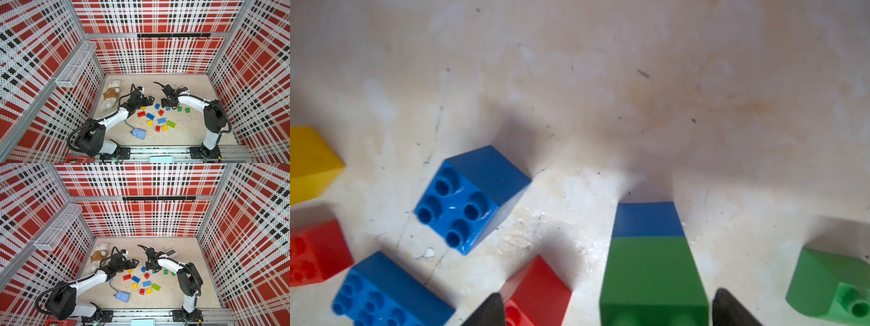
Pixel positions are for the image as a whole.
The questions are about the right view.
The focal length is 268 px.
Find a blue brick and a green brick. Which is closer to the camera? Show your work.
Blue brick: at (646, 220), depth: about 12.5 cm
Green brick: at (652, 283), depth: about 8.2 cm
Depths: 8.2 < 12.5
Answer: green brick
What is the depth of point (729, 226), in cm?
14.8
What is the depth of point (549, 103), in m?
0.147
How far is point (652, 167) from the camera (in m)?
0.147
